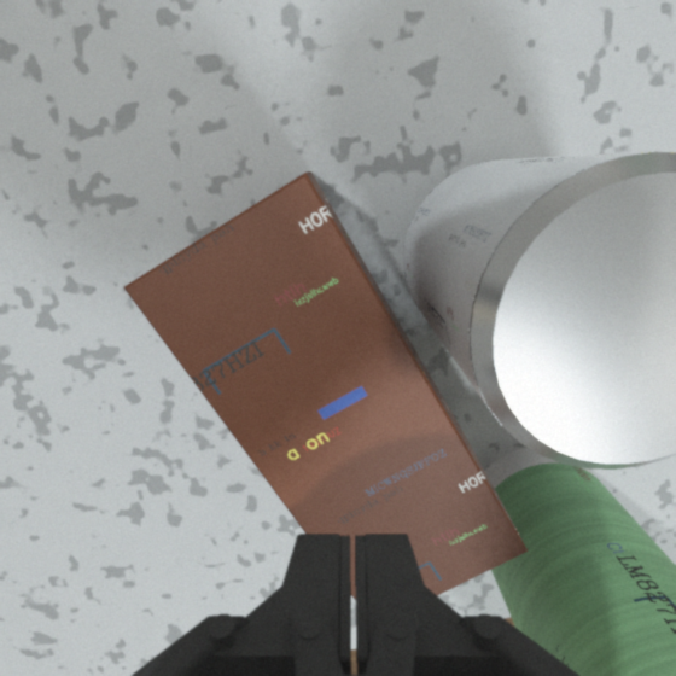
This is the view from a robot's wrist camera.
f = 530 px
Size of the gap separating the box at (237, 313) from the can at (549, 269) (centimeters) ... 0.9
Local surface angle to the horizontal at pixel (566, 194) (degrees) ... 45
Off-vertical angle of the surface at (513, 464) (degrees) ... 0
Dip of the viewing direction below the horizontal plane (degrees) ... 72
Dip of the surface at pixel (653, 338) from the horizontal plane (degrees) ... 0
